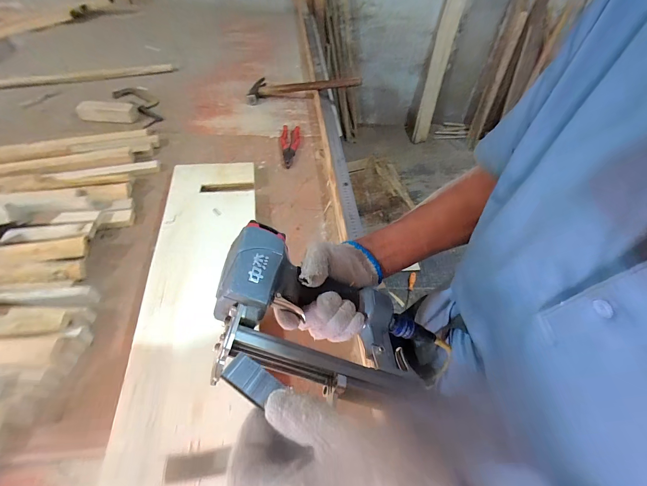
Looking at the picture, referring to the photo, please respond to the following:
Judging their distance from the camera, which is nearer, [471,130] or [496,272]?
[496,272]

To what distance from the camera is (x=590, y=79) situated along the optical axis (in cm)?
21.9

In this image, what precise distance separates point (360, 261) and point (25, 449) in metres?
0.532

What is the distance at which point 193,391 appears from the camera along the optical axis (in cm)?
46.1

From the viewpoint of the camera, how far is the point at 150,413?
1.393 feet

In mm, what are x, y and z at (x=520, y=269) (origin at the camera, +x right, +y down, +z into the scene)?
(160, 22, 246)

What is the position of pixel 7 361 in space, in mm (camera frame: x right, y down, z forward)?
(-469, 176, 448)

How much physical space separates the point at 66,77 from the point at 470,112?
225.3 centimetres

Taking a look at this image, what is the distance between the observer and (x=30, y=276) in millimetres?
542

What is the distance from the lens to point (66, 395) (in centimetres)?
46.2

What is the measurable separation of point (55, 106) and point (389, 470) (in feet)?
4.648

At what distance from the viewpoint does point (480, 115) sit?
216.5cm

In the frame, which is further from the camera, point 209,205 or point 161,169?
point 161,169

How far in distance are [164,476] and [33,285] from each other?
1.362 ft

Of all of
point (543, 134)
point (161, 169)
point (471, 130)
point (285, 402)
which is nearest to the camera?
point (285, 402)

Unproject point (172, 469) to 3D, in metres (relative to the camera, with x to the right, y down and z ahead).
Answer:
(-0.195, 0.292, 0.389)

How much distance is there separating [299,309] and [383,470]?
15.8cm

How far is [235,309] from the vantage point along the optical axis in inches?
10.40

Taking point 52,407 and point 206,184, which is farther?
point 206,184

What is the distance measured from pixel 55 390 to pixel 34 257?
25.7 centimetres

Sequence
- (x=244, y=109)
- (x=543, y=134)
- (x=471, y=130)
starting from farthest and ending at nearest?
(x=471, y=130) → (x=244, y=109) → (x=543, y=134)

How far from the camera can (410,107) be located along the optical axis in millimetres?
2229

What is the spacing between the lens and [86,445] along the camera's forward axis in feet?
1.415
